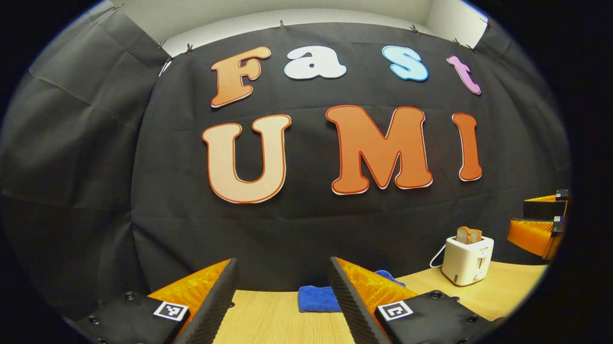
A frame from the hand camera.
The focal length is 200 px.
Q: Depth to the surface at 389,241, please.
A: 58 centimetres
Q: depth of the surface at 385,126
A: 59 centimetres
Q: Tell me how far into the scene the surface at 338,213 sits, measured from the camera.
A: 59 centimetres
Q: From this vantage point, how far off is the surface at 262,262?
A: 57 centimetres
